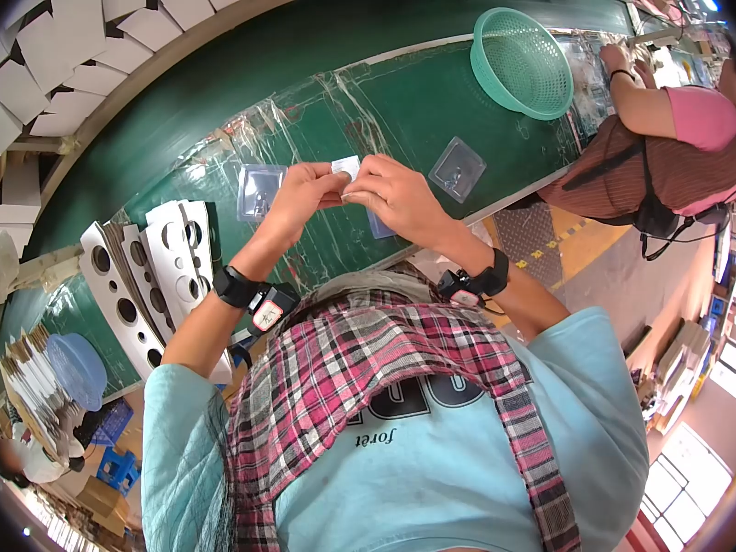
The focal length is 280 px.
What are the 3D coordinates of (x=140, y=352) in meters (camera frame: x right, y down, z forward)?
(-0.435, 0.153, 0.400)

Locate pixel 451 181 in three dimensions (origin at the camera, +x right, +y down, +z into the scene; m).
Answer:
(0.174, -0.194, 0.547)

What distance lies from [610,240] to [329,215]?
207.3 cm

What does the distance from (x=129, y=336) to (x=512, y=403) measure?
0.60m

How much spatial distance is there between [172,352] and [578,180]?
0.91 m

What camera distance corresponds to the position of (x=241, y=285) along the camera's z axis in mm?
274

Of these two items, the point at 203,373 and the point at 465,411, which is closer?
the point at 465,411

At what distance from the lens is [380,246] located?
0.58 meters

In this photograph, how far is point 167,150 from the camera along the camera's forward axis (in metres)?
0.44

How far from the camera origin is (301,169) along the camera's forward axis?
28.7cm

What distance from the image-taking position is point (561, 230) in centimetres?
143.4

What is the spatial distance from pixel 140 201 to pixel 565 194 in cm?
107.3

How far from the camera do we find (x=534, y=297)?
31.0 cm

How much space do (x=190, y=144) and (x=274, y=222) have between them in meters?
0.38

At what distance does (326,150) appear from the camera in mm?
500

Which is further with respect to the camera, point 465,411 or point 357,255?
point 357,255

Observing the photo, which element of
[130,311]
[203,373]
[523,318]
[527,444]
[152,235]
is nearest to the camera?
[527,444]

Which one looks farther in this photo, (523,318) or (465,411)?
(523,318)

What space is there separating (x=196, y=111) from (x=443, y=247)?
54.2 cm

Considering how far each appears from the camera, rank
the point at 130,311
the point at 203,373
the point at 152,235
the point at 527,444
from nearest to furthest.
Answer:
the point at 527,444
the point at 203,373
the point at 130,311
the point at 152,235

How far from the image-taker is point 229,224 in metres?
0.52

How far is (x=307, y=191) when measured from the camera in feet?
0.92

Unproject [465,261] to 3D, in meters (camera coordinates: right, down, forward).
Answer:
(0.113, -0.017, 0.316)
